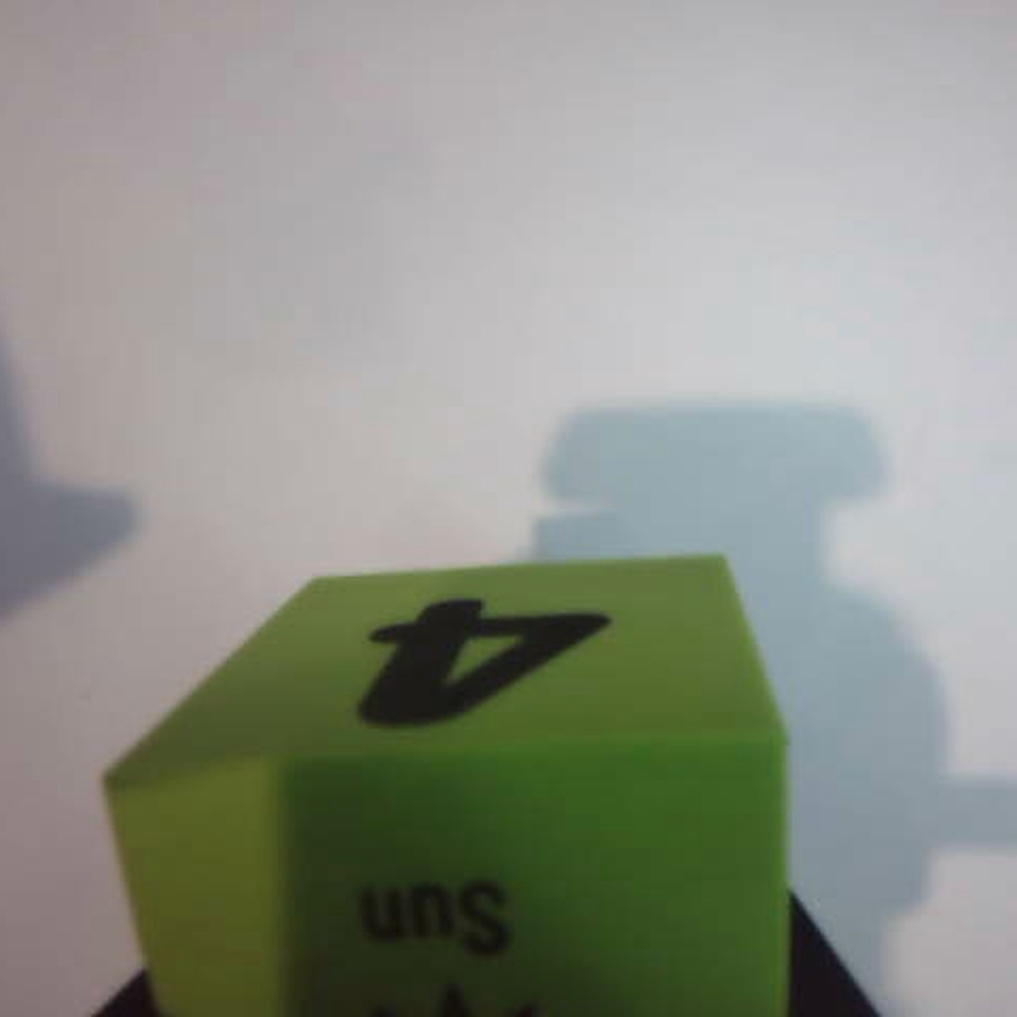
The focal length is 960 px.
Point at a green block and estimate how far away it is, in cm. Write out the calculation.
Position in the image: (484, 793)
Edge pixels: (109, 787), (784, 787)
Size in pixels = 784 − 109 = 675 px
True size ≈ 5.3 cm
Depth = focal length × true size ÷ size in pixels = 960 × 5.3 ÷ 675 = 7.5 cm
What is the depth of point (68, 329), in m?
0.276
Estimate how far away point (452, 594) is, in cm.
11.2
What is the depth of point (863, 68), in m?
0.275
